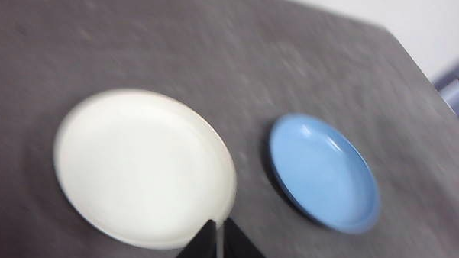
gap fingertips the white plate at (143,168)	29.6 cm.
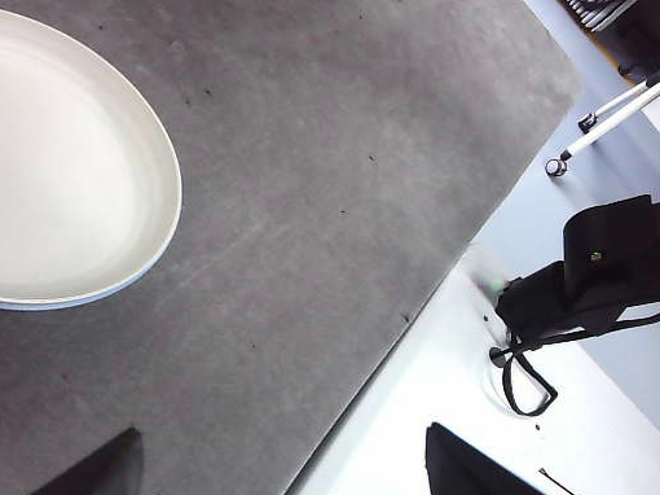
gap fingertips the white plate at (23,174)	31.2 cm.
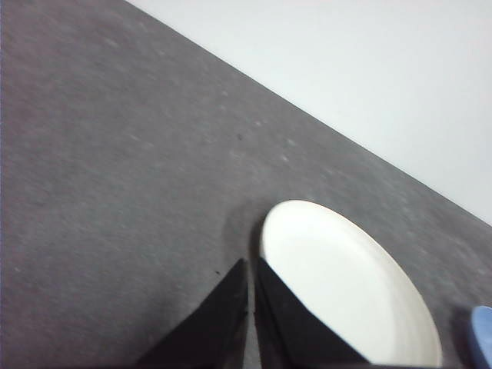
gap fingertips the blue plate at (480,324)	43.9 cm.
